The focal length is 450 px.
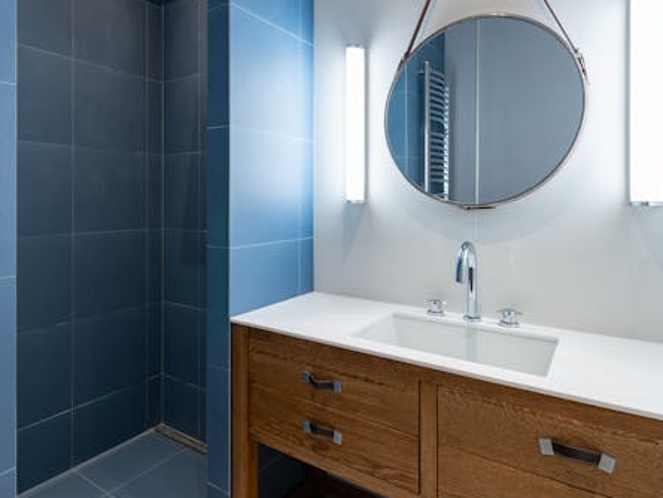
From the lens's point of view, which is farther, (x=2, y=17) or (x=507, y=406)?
(x=507, y=406)

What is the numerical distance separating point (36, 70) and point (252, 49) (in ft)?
3.35

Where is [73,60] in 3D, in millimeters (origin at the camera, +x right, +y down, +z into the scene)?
(-1196, -871, 1892)

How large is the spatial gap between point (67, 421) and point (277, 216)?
4.51 feet

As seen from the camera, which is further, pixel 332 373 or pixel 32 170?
pixel 32 170

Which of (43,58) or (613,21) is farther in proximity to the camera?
(43,58)

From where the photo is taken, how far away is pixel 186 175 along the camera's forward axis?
7.49 feet

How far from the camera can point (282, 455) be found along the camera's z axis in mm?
1873

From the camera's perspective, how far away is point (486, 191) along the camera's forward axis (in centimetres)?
161

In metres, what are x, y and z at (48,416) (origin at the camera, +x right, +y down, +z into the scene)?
(-1.25, 0.73, 1.95)

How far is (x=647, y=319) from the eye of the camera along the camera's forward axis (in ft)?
4.72

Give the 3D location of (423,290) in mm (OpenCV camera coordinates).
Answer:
(324, 139, 1757)

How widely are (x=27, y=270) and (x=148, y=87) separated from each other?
1.10m

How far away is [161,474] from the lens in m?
2.12

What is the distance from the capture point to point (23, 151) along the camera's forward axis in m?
1.75

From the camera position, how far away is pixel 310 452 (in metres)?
1.43

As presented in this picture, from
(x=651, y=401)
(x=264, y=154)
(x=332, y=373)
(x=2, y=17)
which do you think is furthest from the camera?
(x=264, y=154)

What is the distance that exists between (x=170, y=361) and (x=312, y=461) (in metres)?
1.29

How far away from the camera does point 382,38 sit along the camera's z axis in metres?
1.74

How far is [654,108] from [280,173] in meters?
1.16

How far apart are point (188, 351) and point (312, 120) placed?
1.35 metres

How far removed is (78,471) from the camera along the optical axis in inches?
81.9

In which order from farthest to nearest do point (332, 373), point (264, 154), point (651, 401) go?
point (264, 154) > point (332, 373) > point (651, 401)
